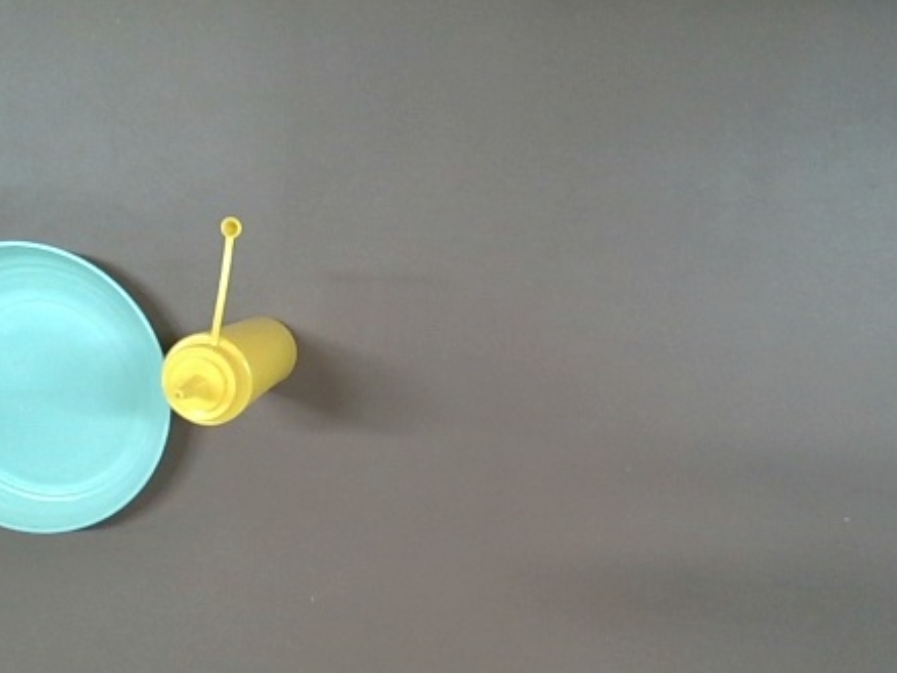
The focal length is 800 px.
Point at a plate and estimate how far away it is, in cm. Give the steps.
Location: (25, 395)
Edges: (27, 242), (27, 530)
Size in the image = 530 - 242 = 288 px
Actual size ≈ 19.9 cm
Distance from the camera = focal length × actual size / size in the image = 800 × 19.9 / 288 = 55.3 cm
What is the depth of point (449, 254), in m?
0.52
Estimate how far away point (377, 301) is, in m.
0.53
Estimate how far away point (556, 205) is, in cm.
51.0
